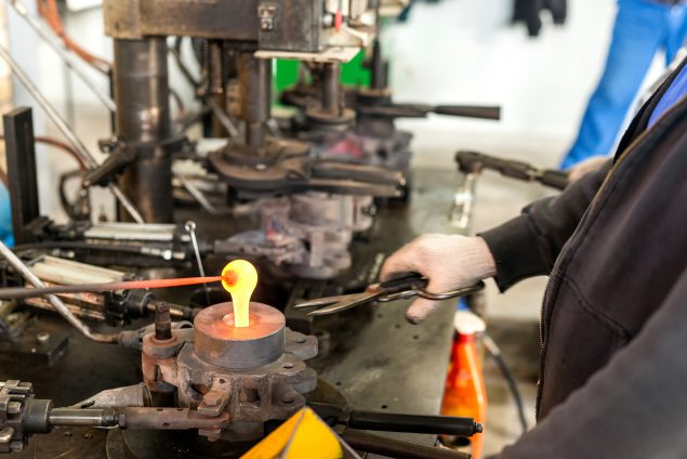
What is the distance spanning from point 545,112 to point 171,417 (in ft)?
14.3

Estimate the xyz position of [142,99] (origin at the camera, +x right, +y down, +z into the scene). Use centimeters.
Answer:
(-38, -25, 150)

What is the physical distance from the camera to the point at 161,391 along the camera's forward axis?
3.01 ft

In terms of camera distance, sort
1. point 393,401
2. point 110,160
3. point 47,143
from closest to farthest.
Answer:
point 393,401 < point 110,160 < point 47,143

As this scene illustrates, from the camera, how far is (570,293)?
823 mm

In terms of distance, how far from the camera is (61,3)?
3.23 meters

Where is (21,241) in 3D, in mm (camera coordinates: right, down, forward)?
(-547, 21, 1353)

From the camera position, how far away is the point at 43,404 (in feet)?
2.71

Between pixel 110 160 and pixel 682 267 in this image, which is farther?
pixel 110 160

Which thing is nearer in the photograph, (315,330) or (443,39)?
(315,330)

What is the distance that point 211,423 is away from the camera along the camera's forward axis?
0.84 meters

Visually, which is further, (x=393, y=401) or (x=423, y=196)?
(x=423, y=196)

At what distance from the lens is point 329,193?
1.48 m

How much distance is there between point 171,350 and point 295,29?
639 millimetres

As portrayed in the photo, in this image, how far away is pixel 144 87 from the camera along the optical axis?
4.90 feet

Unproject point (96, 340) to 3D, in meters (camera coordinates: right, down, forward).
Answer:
(-0.35, 0.16, 1.14)

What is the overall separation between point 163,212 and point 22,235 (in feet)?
1.05

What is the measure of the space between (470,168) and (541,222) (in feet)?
2.51

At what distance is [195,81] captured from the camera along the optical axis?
7.65 feet

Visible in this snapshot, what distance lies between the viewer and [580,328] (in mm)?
798

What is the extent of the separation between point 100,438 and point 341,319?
1.60 feet

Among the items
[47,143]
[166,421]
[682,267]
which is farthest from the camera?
[47,143]

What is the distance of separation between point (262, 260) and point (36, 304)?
16.2 inches
